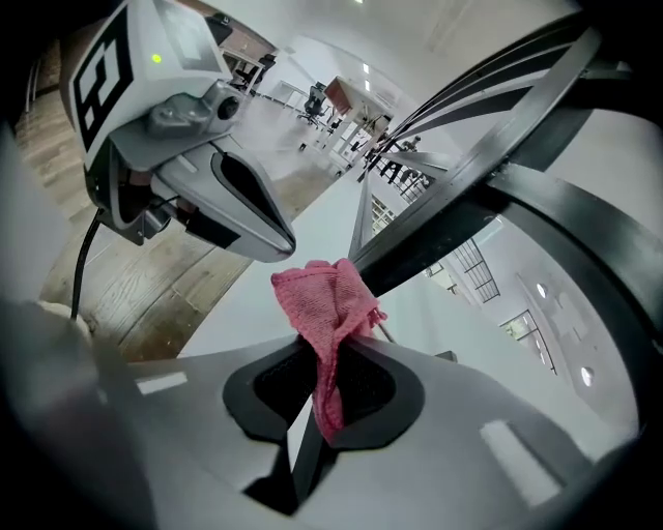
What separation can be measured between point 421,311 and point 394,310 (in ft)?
1.262

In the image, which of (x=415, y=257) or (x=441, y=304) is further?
(x=441, y=304)

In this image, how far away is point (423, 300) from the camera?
1.535 meters

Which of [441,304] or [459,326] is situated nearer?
[459,326]

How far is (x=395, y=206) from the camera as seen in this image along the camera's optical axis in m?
3.437

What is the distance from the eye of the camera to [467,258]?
13.083 feet

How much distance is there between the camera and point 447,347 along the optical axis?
3.318ft

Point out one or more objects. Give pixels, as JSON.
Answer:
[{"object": "post", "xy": [467, 197]}, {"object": "cloth", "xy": [321, 294]}]

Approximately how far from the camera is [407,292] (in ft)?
5.908

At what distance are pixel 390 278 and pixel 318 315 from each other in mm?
82

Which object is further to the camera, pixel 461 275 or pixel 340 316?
pixel 461 275

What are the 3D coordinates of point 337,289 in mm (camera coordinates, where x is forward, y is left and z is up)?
(106, -5, -21)

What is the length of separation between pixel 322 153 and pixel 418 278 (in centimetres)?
179.6

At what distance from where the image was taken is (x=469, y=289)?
4.292 metres

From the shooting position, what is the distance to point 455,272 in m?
4.075

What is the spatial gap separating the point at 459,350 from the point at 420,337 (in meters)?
0.405

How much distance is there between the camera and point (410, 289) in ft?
5.884

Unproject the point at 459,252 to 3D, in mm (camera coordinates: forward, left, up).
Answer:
(4001, -3976, 222)
